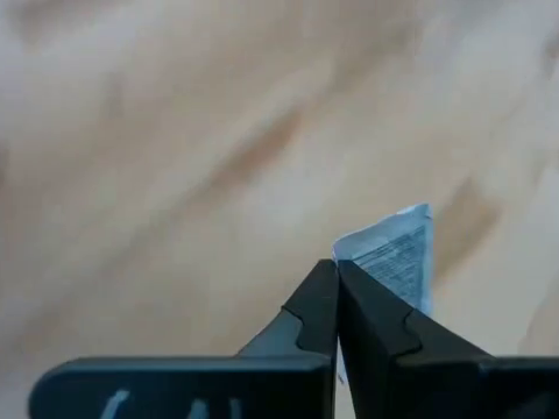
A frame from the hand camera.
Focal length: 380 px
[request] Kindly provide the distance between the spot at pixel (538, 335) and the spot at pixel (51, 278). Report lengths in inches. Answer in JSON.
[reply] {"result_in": 9.3}
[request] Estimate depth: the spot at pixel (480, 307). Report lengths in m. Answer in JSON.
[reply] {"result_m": 0.191}
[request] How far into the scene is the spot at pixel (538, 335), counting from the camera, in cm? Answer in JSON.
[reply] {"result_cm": 19.8}
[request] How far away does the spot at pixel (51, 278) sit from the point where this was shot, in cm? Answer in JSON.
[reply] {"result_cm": 13.9}
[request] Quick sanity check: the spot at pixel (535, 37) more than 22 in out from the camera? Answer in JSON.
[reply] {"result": false}
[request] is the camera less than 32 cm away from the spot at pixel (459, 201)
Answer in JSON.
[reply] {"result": true}
